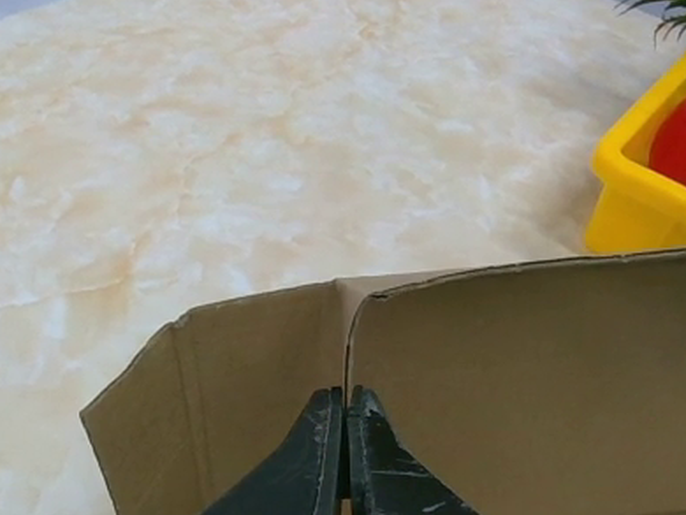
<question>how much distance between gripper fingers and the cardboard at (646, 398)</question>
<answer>95 mm</answer>
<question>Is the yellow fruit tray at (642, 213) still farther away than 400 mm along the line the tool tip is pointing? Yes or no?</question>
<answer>No</answer>
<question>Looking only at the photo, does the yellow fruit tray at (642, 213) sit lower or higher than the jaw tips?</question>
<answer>Higher</answer>
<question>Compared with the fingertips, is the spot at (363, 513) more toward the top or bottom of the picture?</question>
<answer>Bottom</answer>
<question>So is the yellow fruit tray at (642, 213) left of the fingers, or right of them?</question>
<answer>Right</answer>
